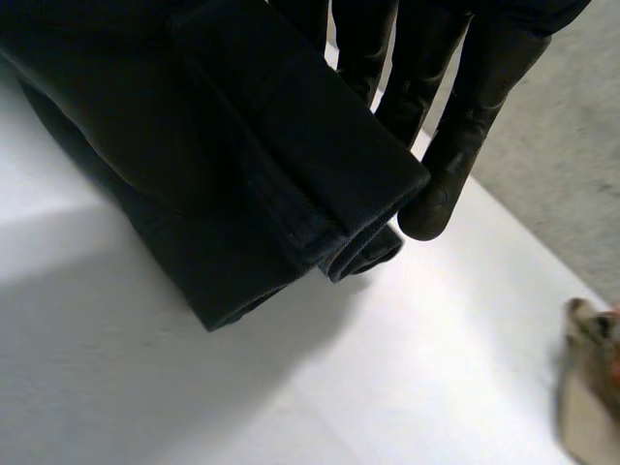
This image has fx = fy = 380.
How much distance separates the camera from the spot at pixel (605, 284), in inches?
Maybe 21.0 inches.
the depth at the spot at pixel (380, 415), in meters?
Close to 0.139 meters.
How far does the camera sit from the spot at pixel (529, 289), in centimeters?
Looks like 35.0 centimeters.
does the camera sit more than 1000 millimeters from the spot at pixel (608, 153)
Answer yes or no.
No
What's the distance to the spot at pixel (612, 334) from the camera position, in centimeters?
28.6 centimeters, roughly.
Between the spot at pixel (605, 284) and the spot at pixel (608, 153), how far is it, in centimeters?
approx 18.3 centimeters
